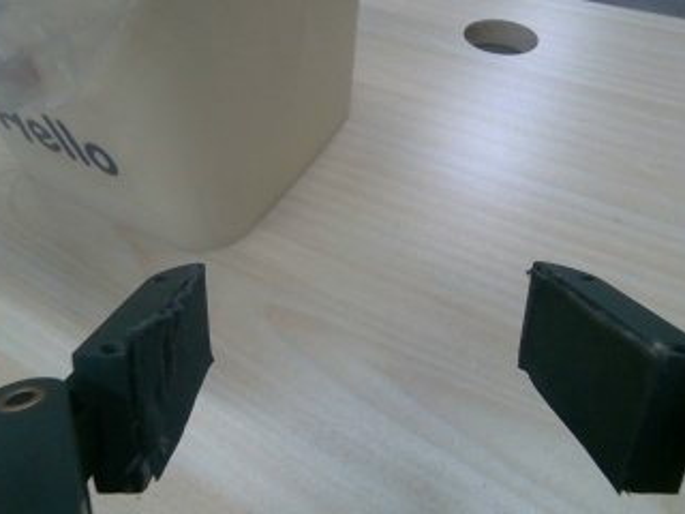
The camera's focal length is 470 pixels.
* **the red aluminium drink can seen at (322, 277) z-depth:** not in the image
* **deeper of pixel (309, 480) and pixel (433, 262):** pixel (433, 262)
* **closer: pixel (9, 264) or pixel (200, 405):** pixel (200, 405)
